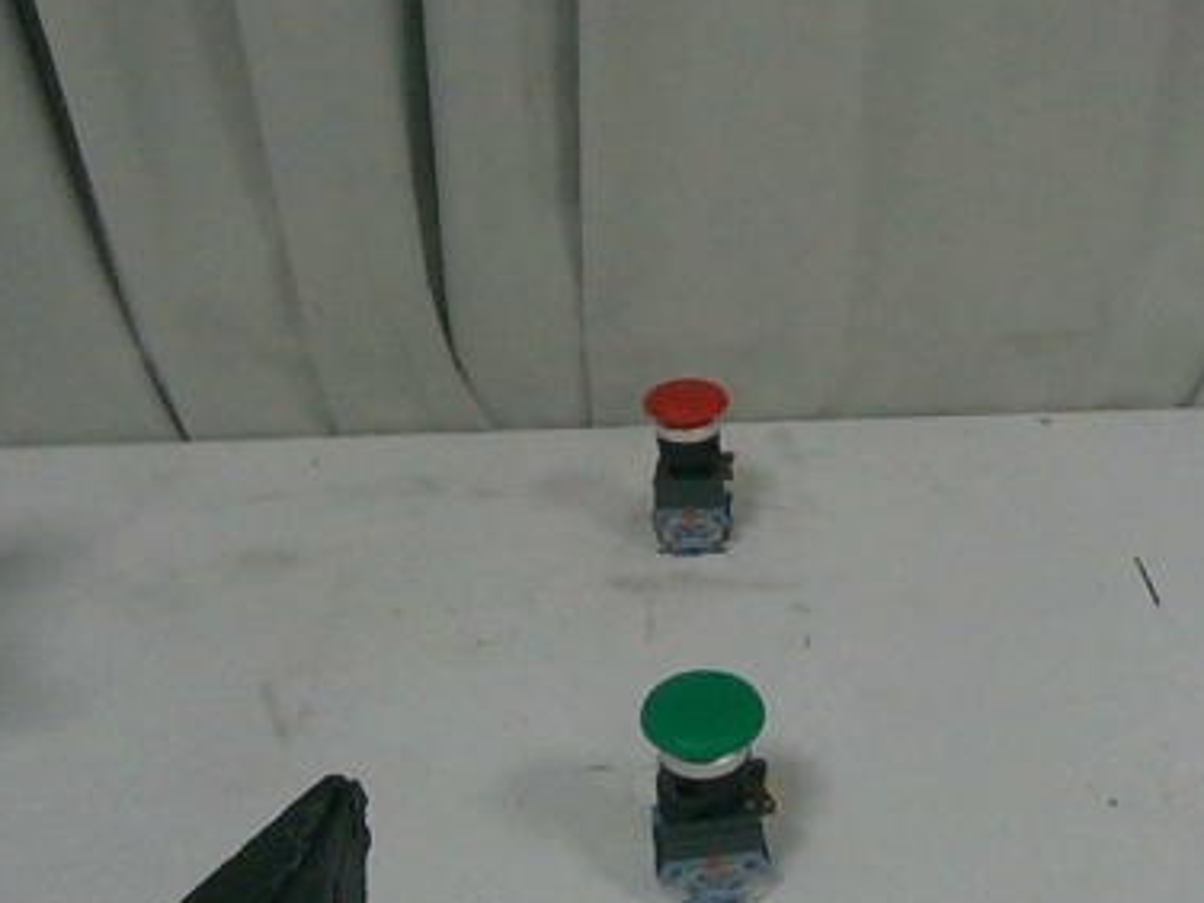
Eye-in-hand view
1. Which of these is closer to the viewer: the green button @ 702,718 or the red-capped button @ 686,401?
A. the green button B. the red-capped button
A
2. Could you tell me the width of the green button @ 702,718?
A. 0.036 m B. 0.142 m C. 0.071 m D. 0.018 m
A
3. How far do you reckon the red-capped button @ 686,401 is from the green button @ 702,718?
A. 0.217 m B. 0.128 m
A
